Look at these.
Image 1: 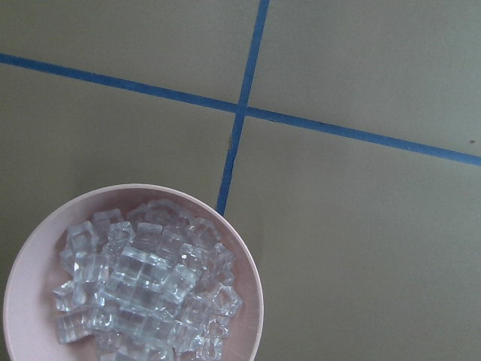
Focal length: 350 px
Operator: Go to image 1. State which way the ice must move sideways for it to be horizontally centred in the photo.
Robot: right
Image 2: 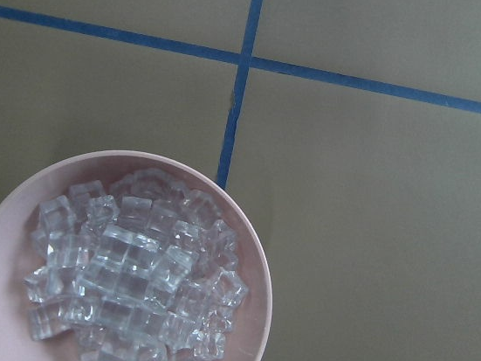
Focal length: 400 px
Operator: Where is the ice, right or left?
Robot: left
